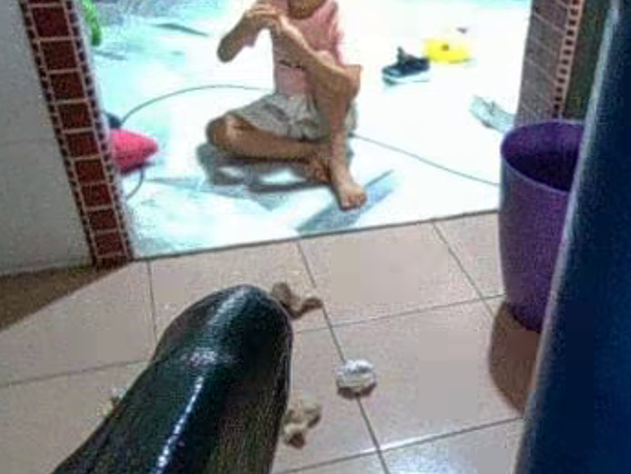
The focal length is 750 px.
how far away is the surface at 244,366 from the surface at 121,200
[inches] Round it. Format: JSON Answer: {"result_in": 49}
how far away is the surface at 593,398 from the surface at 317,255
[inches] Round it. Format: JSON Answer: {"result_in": 49}
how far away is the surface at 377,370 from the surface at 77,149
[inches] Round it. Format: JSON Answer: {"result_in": 23}
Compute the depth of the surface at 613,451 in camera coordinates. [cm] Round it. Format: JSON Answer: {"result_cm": 7}
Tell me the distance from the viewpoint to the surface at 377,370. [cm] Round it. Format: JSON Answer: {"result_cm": 110}
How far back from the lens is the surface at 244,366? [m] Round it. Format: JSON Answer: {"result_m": 0.08}
